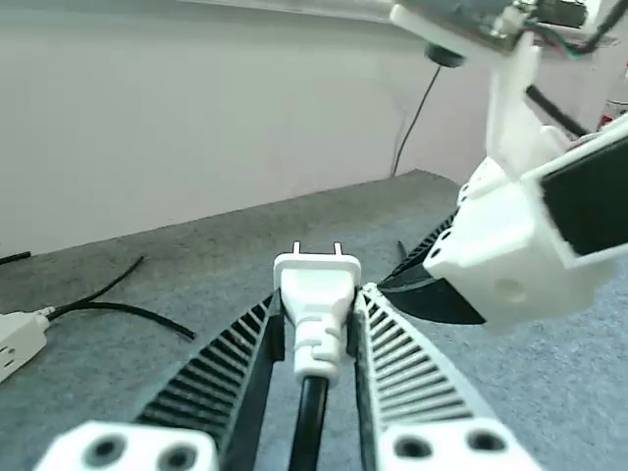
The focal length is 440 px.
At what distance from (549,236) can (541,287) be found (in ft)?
0.069

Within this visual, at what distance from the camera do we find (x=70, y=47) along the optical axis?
39.4 centimetres

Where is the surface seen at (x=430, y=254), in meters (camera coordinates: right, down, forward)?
(0.051, 0.008, 0.195)

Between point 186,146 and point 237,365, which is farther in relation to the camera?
point 186,146

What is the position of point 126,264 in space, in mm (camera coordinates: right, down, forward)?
(-191, 29, 451)

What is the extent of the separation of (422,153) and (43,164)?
56.2 centimetres

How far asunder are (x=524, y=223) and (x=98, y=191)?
434 mm

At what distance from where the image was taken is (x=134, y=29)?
1.372 ft

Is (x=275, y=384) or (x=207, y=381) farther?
(x=275, y=384)

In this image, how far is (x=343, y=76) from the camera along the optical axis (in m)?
0.590

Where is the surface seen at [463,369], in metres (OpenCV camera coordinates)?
(0.115, 0.103, 0.343)

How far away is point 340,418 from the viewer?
291mm

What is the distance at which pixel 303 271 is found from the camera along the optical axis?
0.137 metres

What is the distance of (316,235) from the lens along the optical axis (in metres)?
0.542

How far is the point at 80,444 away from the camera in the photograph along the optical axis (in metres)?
0.070

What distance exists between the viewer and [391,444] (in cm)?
7.2

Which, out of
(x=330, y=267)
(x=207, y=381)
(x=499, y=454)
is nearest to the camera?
(x=499, y=454)

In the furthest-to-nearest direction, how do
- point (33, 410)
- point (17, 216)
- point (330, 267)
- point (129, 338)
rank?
point (17, 216) > point (129, 338) > point (33, 410) > point (330, 267)

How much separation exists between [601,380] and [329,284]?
0.321m

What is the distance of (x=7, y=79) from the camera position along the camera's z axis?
37.7cm

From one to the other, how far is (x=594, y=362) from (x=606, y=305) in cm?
10.6

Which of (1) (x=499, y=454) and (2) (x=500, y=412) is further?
(2) (x=500, y=412)

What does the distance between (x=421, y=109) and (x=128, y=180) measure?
1.516 feet
